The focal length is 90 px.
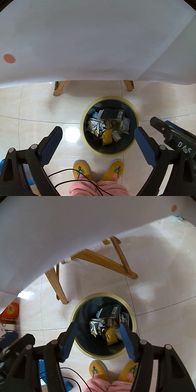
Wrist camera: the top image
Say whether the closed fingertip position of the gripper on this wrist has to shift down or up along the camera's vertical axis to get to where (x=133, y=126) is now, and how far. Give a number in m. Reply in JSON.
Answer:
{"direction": "down", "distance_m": 0.079}

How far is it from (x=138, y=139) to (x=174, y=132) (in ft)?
0.19

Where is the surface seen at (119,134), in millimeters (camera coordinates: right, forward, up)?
(105, 422, -176)

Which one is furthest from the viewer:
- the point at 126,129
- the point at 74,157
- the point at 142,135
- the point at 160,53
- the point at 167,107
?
the point at 167,107

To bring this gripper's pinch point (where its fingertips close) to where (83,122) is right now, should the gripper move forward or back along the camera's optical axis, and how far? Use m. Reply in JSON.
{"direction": "forward", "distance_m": 0.188}

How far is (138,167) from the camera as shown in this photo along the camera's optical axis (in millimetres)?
488

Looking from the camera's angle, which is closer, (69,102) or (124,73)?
(124,73)

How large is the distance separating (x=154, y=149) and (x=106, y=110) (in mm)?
385

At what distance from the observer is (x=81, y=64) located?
0.07 m

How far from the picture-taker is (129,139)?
1.155ft

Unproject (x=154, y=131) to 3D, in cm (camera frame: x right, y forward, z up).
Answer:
(42.4, 56.9, -24.3)

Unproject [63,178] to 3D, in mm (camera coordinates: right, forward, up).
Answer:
(-234, 419, -542)

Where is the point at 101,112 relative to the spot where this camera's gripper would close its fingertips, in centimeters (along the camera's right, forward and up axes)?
(1.8, 33.0, -3.4)

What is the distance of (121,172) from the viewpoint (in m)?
0.44

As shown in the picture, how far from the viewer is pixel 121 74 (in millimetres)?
89

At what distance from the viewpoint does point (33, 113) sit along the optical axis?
51.8 cm

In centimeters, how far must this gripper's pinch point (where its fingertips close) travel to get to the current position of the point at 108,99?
23.6

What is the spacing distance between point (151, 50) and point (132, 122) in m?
0.36

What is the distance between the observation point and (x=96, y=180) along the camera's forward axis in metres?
0.44

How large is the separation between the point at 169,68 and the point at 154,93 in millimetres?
704

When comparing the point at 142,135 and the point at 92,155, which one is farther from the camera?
the point at 92,155

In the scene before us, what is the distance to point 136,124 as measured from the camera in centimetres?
33.9

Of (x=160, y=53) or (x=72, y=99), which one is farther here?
(x=72, y=99)

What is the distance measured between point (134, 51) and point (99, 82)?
57.7 cm

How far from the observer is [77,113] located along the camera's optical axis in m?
0.56

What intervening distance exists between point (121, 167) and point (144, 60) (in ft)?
2.02

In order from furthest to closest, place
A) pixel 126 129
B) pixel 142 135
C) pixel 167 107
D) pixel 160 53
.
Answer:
pixel 167 107, pixel 126 129, pixel 142 135, pixel 160 53
